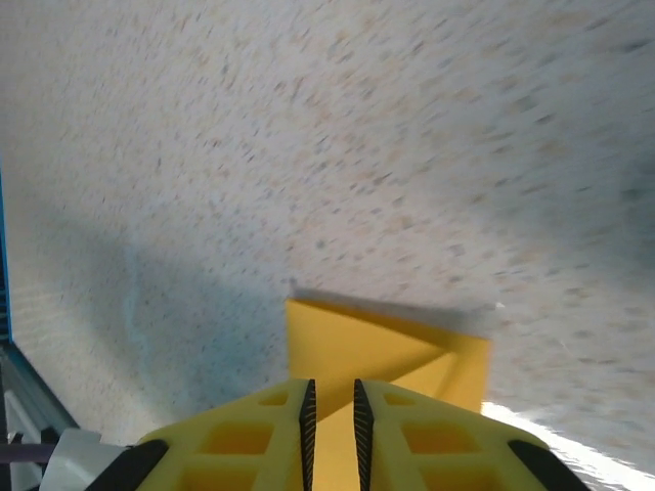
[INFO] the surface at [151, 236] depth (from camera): 280 millimeters
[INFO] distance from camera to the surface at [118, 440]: 363 millimeters
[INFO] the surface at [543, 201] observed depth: 124 millimeters
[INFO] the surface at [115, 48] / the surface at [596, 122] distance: 307 millimeters
